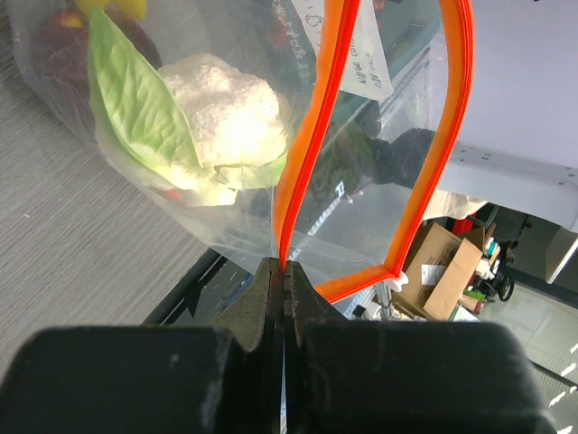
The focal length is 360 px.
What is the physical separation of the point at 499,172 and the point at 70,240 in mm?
476

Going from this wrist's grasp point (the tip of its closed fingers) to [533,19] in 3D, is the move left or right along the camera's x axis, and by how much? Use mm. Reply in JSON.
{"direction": "right", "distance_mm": 391}

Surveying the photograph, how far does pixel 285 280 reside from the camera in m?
0.113

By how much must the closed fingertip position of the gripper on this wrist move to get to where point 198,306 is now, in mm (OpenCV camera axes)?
(-114, 93, 306)

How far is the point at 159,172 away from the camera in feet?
0.598

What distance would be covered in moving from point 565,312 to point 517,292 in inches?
17.55

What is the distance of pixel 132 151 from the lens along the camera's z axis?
171 millimetres

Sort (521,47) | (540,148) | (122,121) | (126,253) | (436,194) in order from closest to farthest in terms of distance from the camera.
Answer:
(122,121) < (126,253) < (521,47) < (540,148) < (436,194)

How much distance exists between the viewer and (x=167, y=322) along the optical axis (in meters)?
0.434

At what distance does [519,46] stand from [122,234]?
0.686 m

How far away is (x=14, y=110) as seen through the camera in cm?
24.0

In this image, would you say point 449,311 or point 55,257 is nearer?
point 55,257

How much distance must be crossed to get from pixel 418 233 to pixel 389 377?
4.695 feet

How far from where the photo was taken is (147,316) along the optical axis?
399mm

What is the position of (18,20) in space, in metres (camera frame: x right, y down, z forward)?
(-0.173, -0.127, 0.224)

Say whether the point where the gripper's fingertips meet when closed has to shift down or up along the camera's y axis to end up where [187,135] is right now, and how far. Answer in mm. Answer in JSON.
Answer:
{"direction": "up", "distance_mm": 61}

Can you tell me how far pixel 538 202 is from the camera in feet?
1.383

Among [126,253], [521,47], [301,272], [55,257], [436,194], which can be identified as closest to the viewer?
[301,272]

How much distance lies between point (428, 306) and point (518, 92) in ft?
2.766

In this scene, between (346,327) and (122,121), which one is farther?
(122,121)

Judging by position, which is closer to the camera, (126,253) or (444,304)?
(126,253)

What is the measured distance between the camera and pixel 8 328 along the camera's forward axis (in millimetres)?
287

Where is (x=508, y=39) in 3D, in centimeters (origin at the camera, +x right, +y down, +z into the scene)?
(37.5, -30.8, 60.2)

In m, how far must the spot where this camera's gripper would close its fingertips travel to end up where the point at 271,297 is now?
0.052

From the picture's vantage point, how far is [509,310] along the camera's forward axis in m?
3.820

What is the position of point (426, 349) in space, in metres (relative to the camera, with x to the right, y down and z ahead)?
(0.013, 0.012, 0.033)

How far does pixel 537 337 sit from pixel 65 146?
15.030 ft
